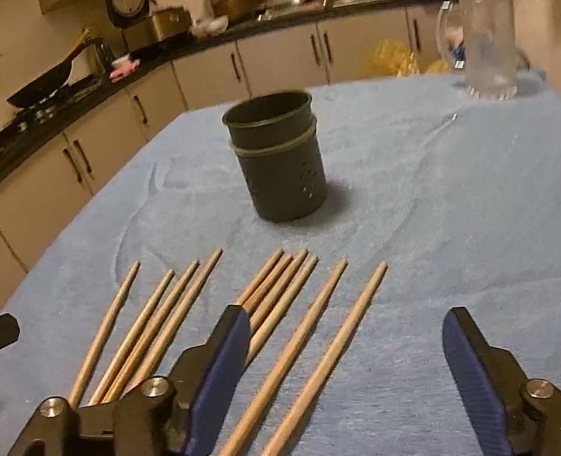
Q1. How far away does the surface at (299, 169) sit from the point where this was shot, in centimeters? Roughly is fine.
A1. 33 centimeters

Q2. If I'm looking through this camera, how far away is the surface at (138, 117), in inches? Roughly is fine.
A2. 57 inches

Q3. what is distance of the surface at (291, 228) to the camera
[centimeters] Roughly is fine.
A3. 34 centimeters

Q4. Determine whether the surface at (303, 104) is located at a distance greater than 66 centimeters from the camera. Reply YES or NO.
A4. NO

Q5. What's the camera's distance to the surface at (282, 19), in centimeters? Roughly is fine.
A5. 141 centimeters

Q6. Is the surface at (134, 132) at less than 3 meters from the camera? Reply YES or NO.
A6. YES

